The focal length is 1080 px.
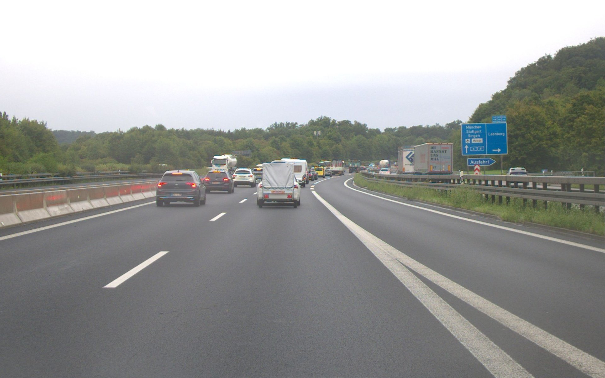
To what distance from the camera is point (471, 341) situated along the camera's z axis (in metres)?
9.69

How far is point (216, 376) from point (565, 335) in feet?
12.3

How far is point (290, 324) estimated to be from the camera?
34.8ft

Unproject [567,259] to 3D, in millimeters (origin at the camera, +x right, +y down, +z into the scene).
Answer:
(4628, 1281, 18714)

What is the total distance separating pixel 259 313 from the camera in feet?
38.0

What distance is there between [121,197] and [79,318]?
3336cm

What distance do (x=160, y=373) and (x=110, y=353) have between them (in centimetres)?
94

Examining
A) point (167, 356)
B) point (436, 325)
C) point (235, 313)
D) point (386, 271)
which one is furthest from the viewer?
point (386, 271)

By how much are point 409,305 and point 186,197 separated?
1215 inches

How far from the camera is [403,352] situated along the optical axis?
9043mm

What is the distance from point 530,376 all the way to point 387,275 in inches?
303

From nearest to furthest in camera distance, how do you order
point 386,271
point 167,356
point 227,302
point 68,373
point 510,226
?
point 68,373, point 167,356, point 227,302, point 386,271, point 510,226

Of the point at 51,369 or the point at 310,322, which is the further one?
the point at 310,322

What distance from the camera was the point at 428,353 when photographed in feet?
29.5

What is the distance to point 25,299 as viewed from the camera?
40.7ft

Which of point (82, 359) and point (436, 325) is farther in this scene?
point (436, 325)

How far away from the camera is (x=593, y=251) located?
20404mm

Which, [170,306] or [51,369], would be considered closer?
[51,369]

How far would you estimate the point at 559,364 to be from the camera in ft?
28.2

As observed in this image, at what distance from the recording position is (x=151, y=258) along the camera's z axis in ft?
59.1

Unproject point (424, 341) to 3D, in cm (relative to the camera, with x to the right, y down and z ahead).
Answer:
(112, 140, 971)

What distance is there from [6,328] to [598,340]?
5513mm

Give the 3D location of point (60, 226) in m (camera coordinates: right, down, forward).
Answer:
(-6.16, 1.06, 27.70)
